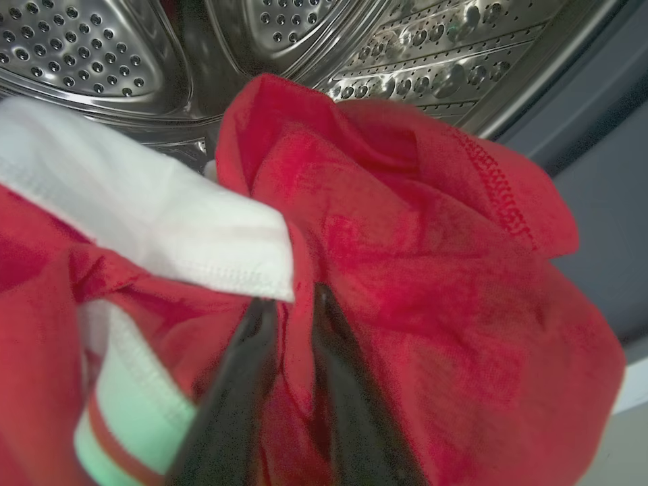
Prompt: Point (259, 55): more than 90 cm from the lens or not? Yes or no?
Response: no

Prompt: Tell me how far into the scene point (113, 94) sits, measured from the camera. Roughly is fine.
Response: around 34 cm

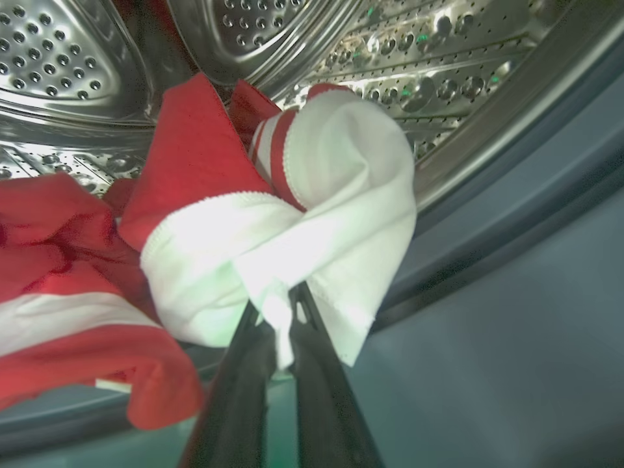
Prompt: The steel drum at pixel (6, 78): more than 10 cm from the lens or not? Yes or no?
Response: yes

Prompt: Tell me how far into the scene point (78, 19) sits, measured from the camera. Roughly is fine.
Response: around 27 cm

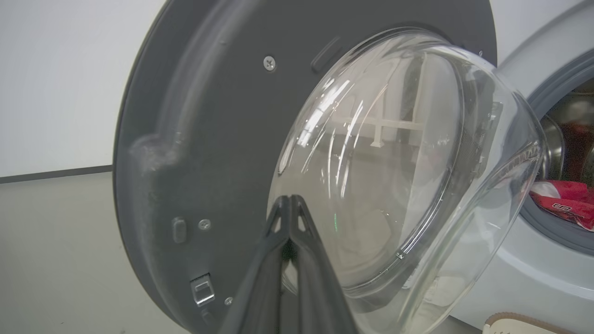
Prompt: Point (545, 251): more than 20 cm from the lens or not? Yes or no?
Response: yes

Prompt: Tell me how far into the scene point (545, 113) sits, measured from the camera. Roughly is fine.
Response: around 30 cm

